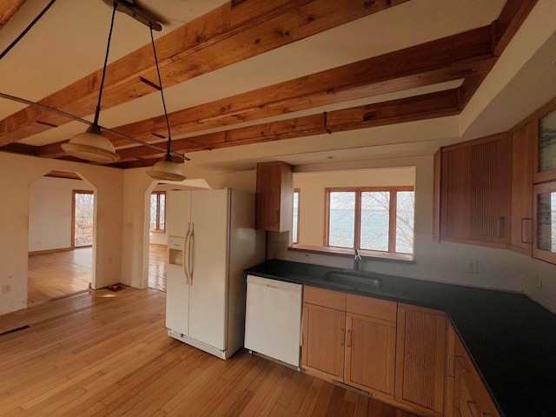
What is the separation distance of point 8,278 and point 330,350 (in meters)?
4.45

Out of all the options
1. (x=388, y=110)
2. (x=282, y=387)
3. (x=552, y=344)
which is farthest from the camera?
(x=282, y=387)

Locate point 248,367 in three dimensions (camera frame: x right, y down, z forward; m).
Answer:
(-0.31, 1.62, 2.37)

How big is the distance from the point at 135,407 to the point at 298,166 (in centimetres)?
277

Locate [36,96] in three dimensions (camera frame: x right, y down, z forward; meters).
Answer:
(-1.92, -0.89, 1.85)

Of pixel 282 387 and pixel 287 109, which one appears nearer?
pixel 287 109

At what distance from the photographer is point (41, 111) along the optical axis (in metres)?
1.92

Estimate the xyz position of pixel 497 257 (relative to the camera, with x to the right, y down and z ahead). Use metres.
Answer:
(1.91, 0.43, 2.02)

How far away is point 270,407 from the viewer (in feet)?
6.21

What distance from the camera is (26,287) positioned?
3.43m

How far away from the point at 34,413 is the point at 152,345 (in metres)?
1.00

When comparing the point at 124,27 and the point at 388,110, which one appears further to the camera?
the point at 388,110

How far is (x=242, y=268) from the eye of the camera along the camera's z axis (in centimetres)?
266

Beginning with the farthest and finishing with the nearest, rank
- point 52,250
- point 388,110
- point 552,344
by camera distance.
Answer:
point 52,250
point 388,110
point 552,344

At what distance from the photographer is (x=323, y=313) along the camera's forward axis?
2.15m

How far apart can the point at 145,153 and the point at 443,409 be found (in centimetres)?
414

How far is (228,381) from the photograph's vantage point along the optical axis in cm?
216

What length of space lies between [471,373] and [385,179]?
4808mm

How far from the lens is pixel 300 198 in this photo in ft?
20.9

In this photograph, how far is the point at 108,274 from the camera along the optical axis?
14.3 ft

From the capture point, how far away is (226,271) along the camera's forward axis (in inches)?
96.4

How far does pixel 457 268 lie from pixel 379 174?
368cm

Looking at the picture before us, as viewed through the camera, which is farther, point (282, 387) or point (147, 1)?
point (282, 387)
